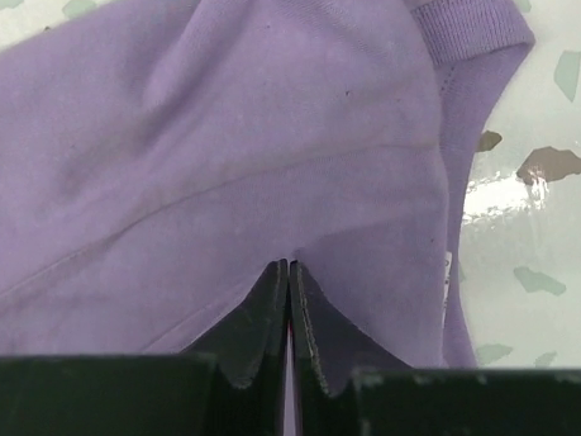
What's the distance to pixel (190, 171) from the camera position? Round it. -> about 15 centimetres
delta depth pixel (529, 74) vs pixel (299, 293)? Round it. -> about 4 centimetres
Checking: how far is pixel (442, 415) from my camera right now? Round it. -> about 3 centimetres
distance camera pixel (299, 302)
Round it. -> about 11 centimetres
